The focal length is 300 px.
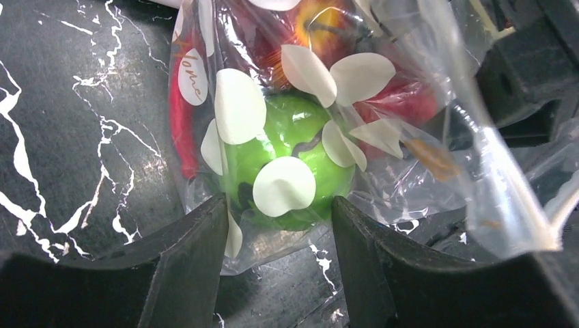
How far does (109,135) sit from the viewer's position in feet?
0.586

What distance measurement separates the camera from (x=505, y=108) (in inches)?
3.59

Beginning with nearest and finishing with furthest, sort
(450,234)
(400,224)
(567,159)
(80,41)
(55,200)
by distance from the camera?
1. (55,200)
2. (80,41)
3. (400,224)
4. (450,234)
5. (567,159)

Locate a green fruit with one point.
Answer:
(293,137)

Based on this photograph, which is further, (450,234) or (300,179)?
(450,234)

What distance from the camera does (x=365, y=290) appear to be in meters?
0.088

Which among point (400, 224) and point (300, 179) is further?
point (400, 224)

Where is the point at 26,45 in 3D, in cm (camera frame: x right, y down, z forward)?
(-15.1, -7.1, 17.1)

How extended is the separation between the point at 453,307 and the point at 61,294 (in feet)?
0.200

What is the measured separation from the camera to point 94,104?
0.586 feet

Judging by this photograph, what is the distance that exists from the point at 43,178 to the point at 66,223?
0.092 ft

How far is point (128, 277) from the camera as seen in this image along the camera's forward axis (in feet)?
0.176

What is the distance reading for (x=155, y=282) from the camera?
6.5cm

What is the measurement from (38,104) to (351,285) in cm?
19.4

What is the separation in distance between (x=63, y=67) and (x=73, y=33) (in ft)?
0.080

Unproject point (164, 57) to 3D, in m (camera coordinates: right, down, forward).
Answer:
(-0.082, -0.075, 0.201)

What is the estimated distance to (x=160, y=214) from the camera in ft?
0.594

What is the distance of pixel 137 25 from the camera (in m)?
0.198
